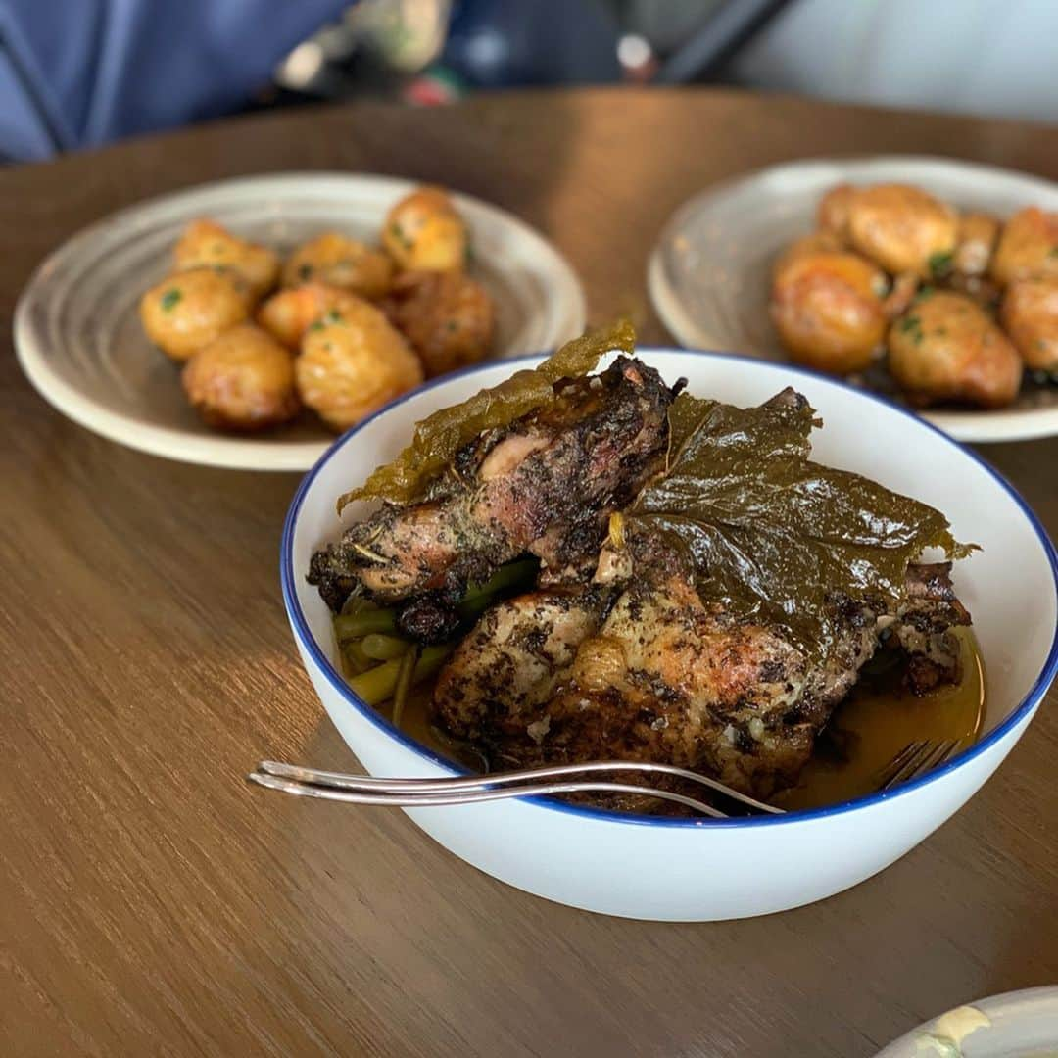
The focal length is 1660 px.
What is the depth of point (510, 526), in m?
0.45
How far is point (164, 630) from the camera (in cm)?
51.4
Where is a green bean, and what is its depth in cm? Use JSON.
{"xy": [389, 672], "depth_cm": 45.8}
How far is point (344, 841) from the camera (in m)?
0.45
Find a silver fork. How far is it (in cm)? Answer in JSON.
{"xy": [543, 784], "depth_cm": 40.3}
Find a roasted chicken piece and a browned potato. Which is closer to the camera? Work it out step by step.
Roasted chicken piece: at (675, 677), depth ≈ 43.6 cm
Browned potato: at (952, 354), depth ≈ 60.4 cm
Compare the depths: 43.6 < 60.4
Closer: roasted chicken piece
